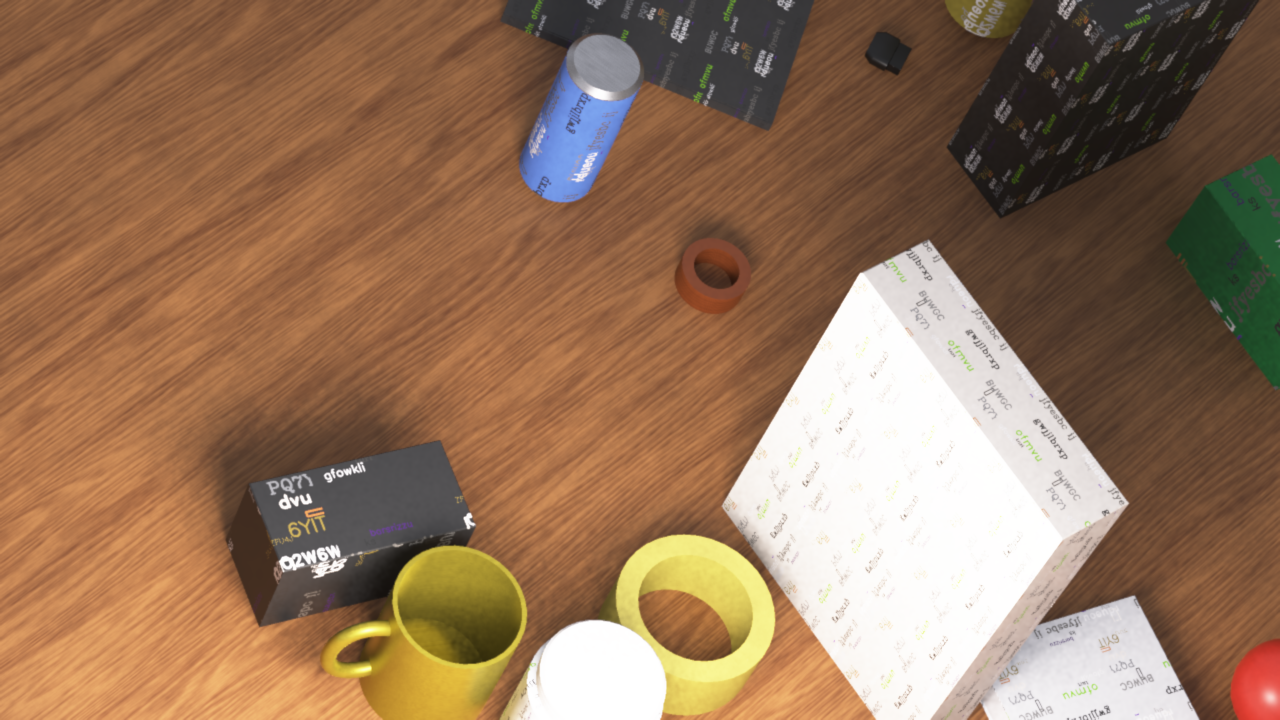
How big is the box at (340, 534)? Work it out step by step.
Physical span: about 15.1 cm
Opposite edges: (233, 560), (466, 504)
Span in pixels = sqrt((466 - 233)^2 + (560 - 504)^2) = 240 px
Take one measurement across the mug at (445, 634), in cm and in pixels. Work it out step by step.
Physical span: about 12.4 cm
Opposite edges: (372, 708), (509, 572)
Span in pixels = sqrt((509 - 372)^2 + (708 - 572)^2) = 193 px
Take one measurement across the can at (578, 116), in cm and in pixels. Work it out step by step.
Physical span: about 5.2 cm
Opposite edges: (545, 101), (617, 134)
Span in pixels = sqrt((617 - 545)^2 + (134 - 101)^2) = 79 px
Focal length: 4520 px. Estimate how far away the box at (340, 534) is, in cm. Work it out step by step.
Distance = focal length * physical span / span in pixels = 4520 * 15.1 / 240 = 284.4 cm
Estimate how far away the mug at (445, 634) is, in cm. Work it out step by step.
Distance = focal length * physical span / span in pixels = 4520 * 12.4 / 193 = 290.4 cm
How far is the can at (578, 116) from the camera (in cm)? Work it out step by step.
Distance = focal length * physical span / span in pixels = 4520 * 5.2 / 79 = 297.5 cm
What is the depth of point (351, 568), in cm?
280.2
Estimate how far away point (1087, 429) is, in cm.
307.9
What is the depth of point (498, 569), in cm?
278.7
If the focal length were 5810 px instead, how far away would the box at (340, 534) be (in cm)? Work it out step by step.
Distance = focal length * physical span / span in pixels = 5810 * 15.1 / 240 = 365.5 cm
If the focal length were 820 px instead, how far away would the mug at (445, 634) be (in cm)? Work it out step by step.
Distance = focal length * physical span / span in pixels = 820 * 12.4 / 193 = 52.7 cm
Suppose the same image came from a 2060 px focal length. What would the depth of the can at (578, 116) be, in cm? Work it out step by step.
Distance = focal length * physical span / span in pixels = 2060 * 5.2 / 79 = 135.6 cm
